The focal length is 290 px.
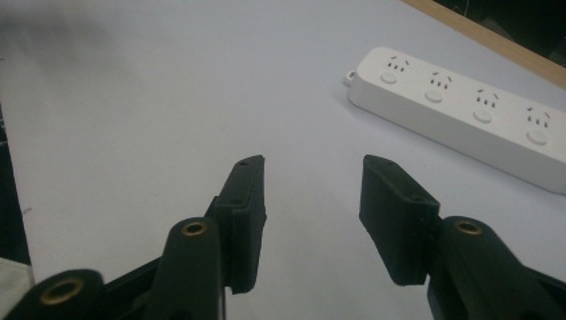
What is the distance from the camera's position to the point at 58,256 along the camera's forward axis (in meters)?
0.175

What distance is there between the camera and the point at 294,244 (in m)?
0.193

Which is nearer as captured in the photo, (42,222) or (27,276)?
(27,276)

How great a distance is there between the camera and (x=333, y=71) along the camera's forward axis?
0.316 meters

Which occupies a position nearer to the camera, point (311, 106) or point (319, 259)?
point (319, 259)

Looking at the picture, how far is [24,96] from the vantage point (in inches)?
10.12

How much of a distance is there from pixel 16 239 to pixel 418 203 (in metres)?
0.230

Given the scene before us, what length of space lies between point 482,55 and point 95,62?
0.442 meters

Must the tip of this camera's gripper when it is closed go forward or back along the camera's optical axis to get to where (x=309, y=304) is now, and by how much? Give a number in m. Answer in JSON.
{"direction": "forward", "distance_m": 0.058}

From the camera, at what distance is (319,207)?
212mm

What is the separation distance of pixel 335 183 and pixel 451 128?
11.2 cm

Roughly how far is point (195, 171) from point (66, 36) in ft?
0.807

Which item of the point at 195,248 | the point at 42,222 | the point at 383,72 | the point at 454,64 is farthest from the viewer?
the point at 454,64

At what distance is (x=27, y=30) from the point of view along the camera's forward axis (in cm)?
32.0

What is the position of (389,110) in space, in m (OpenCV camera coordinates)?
(0.096, -0.045, 0.262)

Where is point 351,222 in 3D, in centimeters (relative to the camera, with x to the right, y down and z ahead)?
(4.9, 4.4, 20.7)

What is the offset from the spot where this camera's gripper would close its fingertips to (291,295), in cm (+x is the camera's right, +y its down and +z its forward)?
(-0.3, 7.5, 6.0)

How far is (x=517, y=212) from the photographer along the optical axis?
0.222 m

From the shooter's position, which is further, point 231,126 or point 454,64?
point 454,64

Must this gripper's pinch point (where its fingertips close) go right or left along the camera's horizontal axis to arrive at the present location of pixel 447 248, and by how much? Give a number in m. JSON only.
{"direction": "right", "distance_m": 0.028}

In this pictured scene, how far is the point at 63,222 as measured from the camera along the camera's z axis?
0.189 metres

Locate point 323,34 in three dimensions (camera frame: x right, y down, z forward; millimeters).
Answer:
(52, -158, 363)

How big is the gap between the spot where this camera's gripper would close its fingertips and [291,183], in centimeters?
11.1

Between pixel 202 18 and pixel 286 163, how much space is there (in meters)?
0.250

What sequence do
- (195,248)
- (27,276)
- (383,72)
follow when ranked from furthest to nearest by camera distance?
(383,72)
(27,276)
(195,248)

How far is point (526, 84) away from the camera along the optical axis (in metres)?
0.323

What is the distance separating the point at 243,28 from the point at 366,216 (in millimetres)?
326
